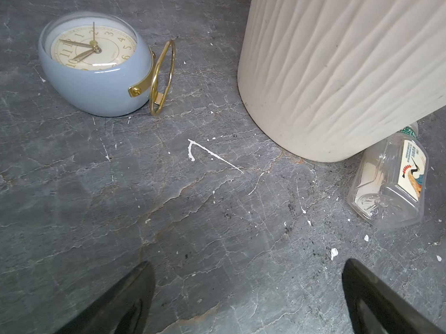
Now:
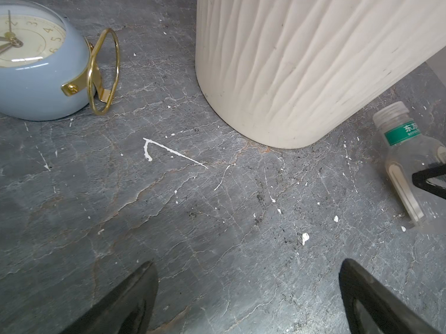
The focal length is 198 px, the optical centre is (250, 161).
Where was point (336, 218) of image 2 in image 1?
[366, 238]
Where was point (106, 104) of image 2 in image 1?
[158, 106]
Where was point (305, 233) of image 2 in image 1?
[334, 249]
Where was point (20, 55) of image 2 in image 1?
[99, 60]
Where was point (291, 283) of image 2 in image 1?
[318, 297]
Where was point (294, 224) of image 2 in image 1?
[323, 238]
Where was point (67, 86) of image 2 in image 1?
[133, 88]
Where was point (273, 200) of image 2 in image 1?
[304, 211]
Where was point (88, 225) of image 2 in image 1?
[138, 214]
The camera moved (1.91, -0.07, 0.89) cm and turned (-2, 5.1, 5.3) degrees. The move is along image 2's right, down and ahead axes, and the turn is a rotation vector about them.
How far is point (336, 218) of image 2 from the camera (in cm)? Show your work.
In image 1: (366, 238)
Lens distortion: small, but non-square pixels can throw off triangulation
Estimated depth ≈ 24.0 cm
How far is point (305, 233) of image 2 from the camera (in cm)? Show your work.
In image 1: (334, 249)
Lens distortion: small, but non-square pixels can throw off triangulation
Estimated depth ≈ 21.8 cm
